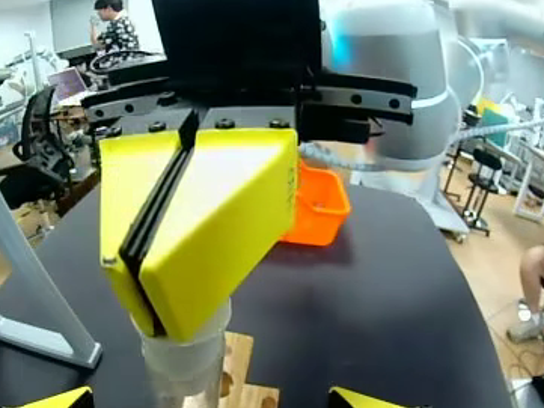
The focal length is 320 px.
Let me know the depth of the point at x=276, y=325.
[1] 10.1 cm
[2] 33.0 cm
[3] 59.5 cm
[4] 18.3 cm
2

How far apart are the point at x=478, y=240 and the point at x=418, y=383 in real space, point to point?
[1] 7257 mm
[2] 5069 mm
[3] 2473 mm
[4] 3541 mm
3

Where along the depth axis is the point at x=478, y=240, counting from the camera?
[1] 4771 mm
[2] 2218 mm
2

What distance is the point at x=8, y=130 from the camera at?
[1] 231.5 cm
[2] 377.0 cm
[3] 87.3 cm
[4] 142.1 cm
2

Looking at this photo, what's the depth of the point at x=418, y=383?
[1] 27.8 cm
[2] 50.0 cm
1

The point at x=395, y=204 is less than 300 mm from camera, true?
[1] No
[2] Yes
1

